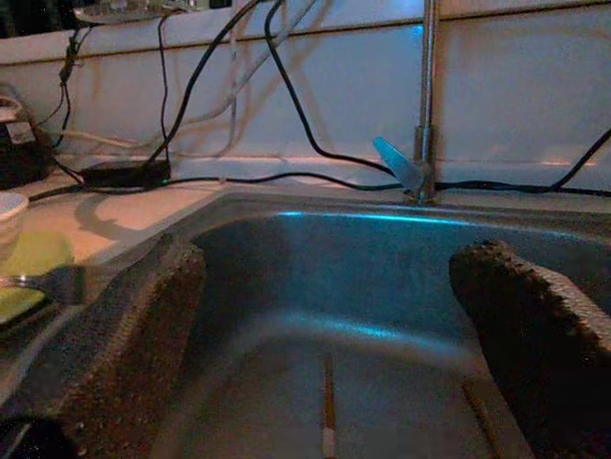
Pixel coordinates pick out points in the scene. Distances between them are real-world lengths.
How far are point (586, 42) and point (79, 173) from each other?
72.5 cm

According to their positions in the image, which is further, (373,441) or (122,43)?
(122,43)

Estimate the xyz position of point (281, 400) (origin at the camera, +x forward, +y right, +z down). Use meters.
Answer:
(0.427, -0.025, 0.200)

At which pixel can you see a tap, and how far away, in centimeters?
(425, 106), 42.0 centimeters

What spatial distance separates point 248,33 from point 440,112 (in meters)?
0.27

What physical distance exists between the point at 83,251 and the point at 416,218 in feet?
1.19

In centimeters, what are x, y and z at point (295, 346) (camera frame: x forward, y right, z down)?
(49.2, -1.0, 16.0)

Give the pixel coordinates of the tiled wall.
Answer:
(315, 86)

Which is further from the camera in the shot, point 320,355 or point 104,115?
point 104,115

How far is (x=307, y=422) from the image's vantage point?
40.0cm

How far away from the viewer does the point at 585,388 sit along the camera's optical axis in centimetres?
6.1

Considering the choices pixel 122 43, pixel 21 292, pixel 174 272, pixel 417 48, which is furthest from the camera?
pixel 122 43

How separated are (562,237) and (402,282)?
6.68 inches

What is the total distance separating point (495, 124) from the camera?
0.45 meters

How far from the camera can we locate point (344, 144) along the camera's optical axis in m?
0.52

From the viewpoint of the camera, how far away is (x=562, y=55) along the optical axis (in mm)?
401

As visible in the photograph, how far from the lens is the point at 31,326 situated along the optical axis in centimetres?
26.9

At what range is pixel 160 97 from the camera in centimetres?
58.8

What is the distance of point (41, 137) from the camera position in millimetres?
714
